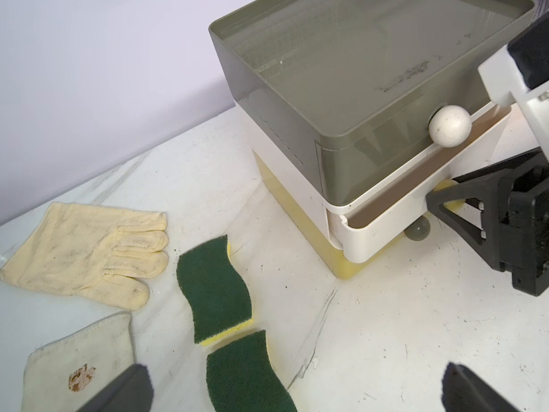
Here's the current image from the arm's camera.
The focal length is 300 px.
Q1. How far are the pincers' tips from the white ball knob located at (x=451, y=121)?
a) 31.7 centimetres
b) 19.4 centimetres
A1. b

